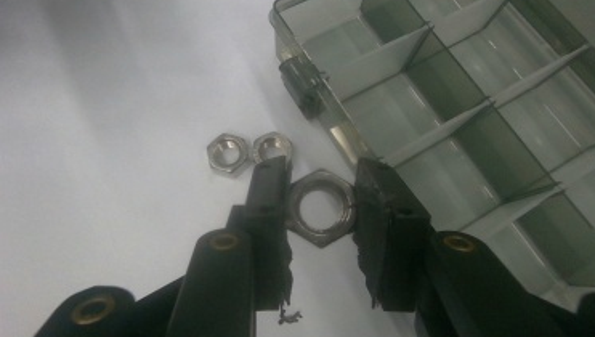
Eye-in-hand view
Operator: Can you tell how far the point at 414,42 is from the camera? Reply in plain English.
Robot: Roughly 18.2 centimetres from the viewpoint.
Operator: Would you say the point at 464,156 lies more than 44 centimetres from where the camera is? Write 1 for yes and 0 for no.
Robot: 0
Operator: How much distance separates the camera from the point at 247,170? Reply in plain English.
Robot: Estimated at 19.1 centimetres.
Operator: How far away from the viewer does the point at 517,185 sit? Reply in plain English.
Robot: I'd estimate 17.4 centimetres.
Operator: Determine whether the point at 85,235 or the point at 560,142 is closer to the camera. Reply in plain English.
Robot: the point at 85,235
